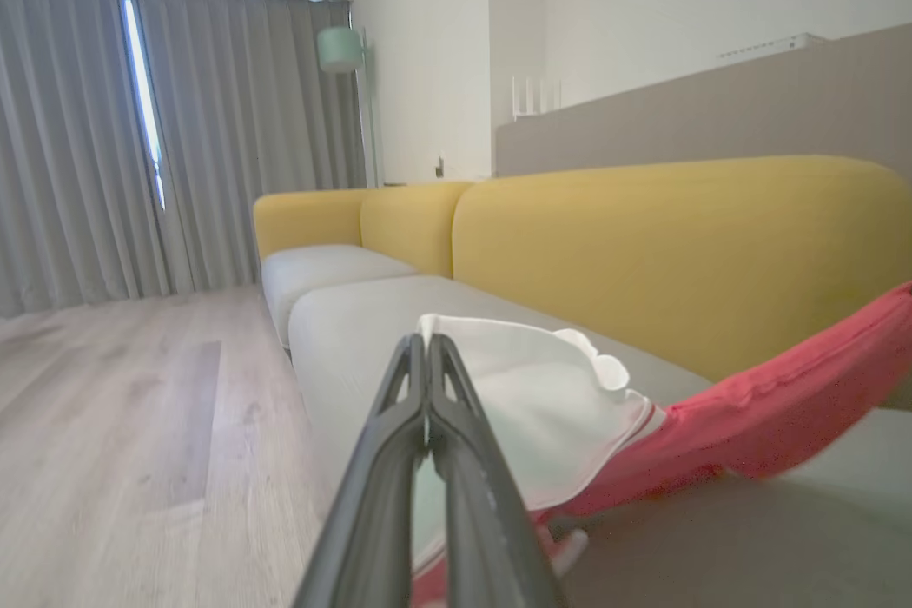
**Scanning the photo from its left edge to its right, does the centre come after or before the fabric at (259, 115)?
Options: after | before**
after

**To move the fabric at (259, 115) farther from the middle of the picture, which way would it have to go, left or right?
Options: right | left**
left

